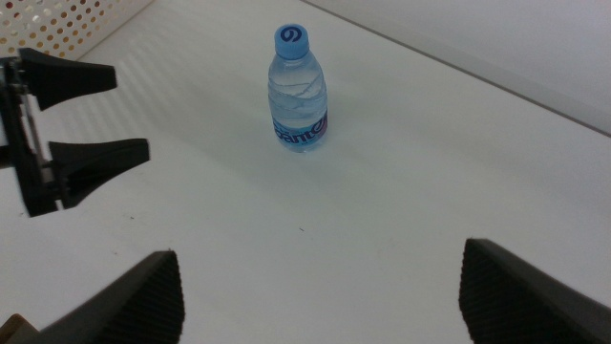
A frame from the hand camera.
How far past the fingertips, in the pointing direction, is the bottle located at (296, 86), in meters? 0.347 m
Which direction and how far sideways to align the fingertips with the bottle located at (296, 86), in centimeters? 1.5 cm to the left
